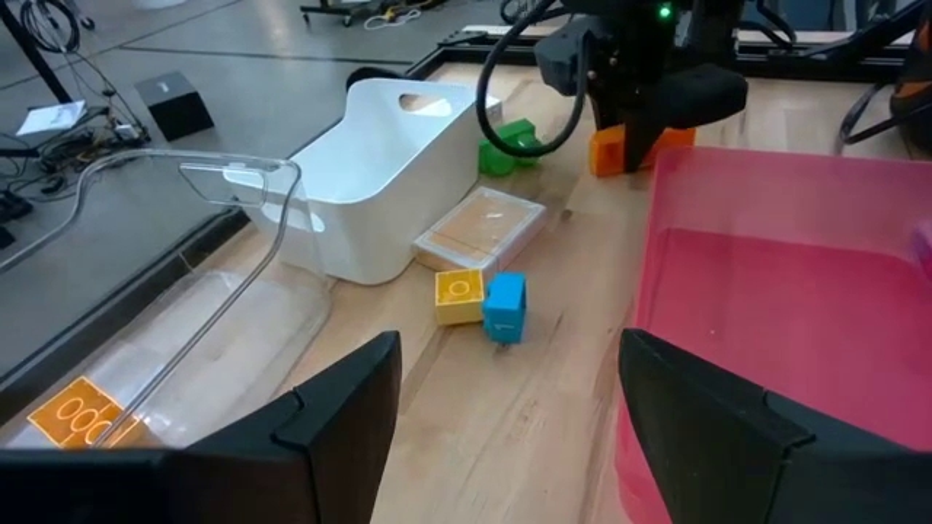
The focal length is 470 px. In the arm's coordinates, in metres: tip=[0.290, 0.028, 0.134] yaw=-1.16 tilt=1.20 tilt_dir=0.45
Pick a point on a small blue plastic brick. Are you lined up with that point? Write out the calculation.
Small blue plastic brick: pixel (506, 296)
Where the gripper would land if lowered vertically: below the image
Gap right in the image ≈ 0.000 m
Gap up in the image ≈ 0.137 m
Image right, in the arm's axes = (cos(yaw), sin(yaw)) = (cos(-1.16), sin(-1.16)) = (0.399, -0.917)
Image up, in the arm's axes = (-sin(yaw), cos(yaw)) = (0.917, 0.399)
Move = gap right × image right + gap up × image up = 0.000 × (0.399, -0.917) + 0.137 × (0.917, 0.399) = (0.126, 0.055) m
Target = tip + move = (0.290, 0.028) + (0.126, 0.055) = (0.416, 0.083) m
Length of the move = √(0.126² + 0.055²) = 0.137 m
Lined up (within 0.02 m)? 0.137 ≥ 0.02, so no
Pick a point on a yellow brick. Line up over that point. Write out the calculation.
Yellow brick: pixel (460, 291)
Where the gripper would land if lowered vertically: below the image
Gap right in the image ≈ -0.029 m
Gap up in the image ≈ 0.157 m
Image right, in the arm's axes = (cos(yaw), sin(yaw)) = (cos(-1.16), sin(-1.16)) = (0.399, -0.917)
Image up, in the arm's axes = (-sin(yaw), cos(yaw)) = (0.917, 0.399)
Move = gap right × image right + gap up × image up = -0.029 × (0.399, -0.917) + 0.157 × (0.917, 0.399) = (0.132, 0.089) m
Target = tip + move = (0.290, 0.028) + (0.132, 0.089) = (0.422, 0.117) m
Length of the move = √(0.132² + 0.089²) = 0.159 m
Lined up before the move (within 0.02 m)? 0.159 ≥ 0.02, so no
